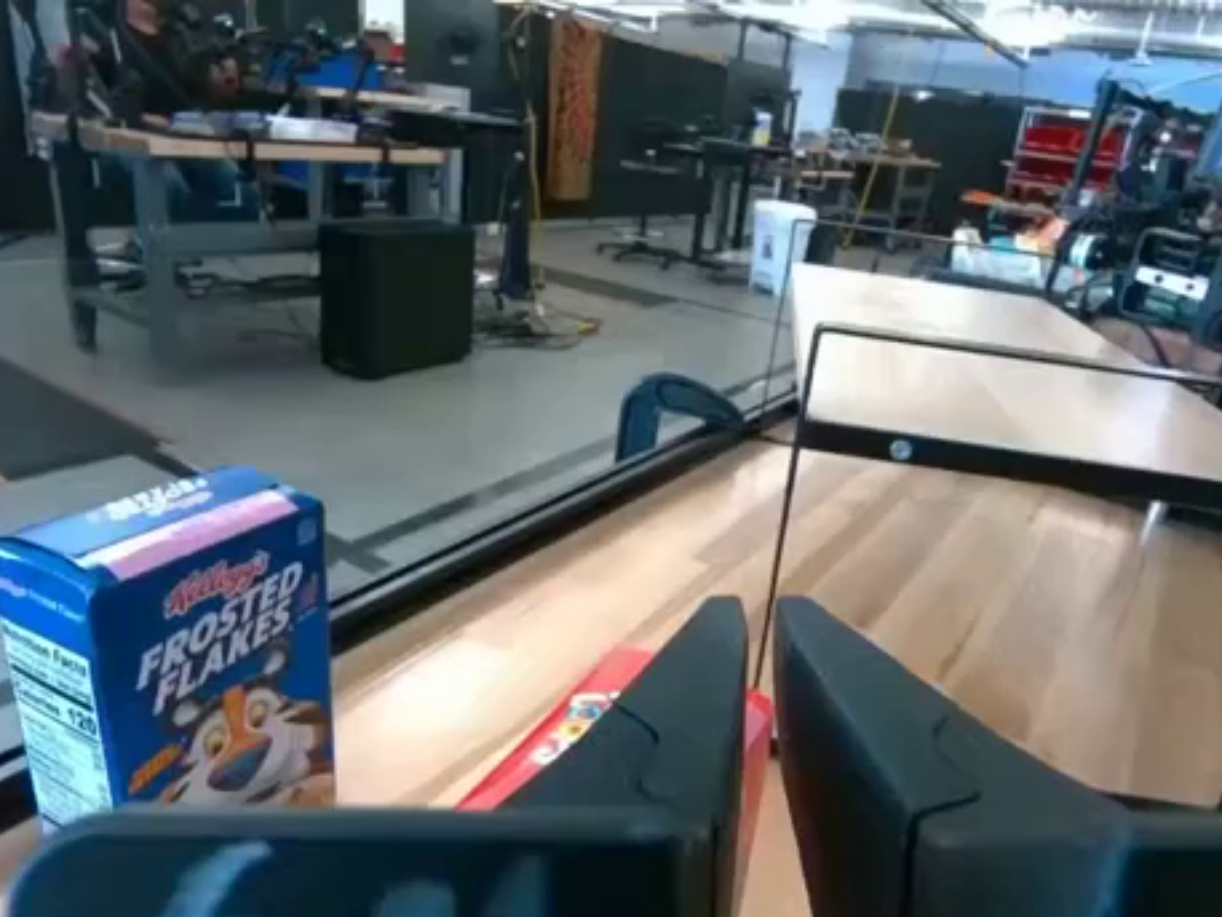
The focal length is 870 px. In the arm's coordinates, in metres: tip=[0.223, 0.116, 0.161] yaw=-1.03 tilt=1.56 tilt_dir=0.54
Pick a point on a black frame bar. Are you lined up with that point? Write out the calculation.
Black frame bar: pixel (840, 439)
Going straight down, the gripper lands: below the picture
Error right in the picture ≈ 0.046 m
Error up in the picture ≈ 0.195 m
Picture right, in the arm's axes = (cos(yaw), sin(yaw)) = (cos(-1.03), sin(-1.03)) = (0.515, -0.857)
Picture up, in the arm's axes = (-sin(yaw), cos(yaw)) = (0.857, 0.515)
Move = error right × picture right + error up × picture up = 0.046 × (0.515, -0.857) + 0.195 × (0.857, 0.515) = (0.191, 0.061) m
Target = tip + move = (0.223, 0.116) + (0.191, 0.061) = (0.414, 0.177) m
Length of the move = √(0.191² + 0.061²) = 0.201 m
Lined up (within 0.02 m)? 0.201 ≥ 0.02, so no
